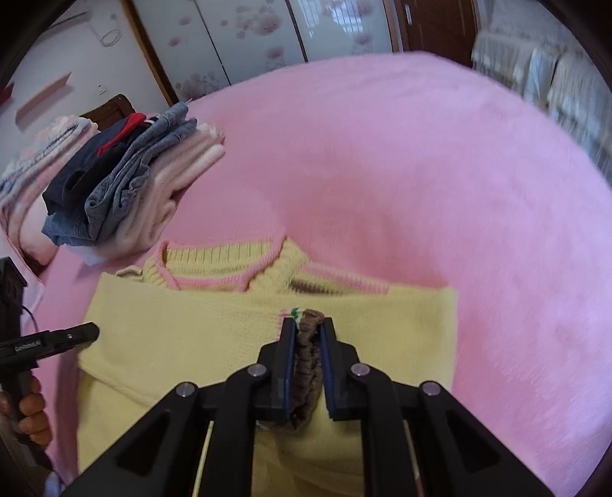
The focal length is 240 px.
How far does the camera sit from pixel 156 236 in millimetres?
252

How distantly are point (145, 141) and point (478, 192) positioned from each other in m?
0.384

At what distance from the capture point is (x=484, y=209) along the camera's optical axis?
149 millimetres

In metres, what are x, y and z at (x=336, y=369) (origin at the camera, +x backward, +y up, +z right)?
(-0.080, -0.040, 0.011)

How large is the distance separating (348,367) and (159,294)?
0.160 m

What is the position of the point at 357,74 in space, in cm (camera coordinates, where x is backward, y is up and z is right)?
(-51.4, 55.7, 14.9)

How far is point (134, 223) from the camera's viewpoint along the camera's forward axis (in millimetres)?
224

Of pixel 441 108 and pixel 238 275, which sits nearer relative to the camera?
pixel 238 275

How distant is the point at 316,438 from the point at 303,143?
312 mm

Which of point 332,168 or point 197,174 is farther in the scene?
point 197,174

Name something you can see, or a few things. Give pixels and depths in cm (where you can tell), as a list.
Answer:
- wardrobe [249, 38]
- sweater [172, 325]: 14.6 cm

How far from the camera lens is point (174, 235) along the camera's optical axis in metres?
0.244

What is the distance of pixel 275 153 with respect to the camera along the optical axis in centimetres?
28.7

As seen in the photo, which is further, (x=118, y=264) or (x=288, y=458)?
(x=118, y=264)

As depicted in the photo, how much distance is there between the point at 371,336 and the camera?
0.394ft

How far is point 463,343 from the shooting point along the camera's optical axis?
0.349 ft

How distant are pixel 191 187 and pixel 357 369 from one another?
330mm

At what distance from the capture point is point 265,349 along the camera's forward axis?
0.316 ft
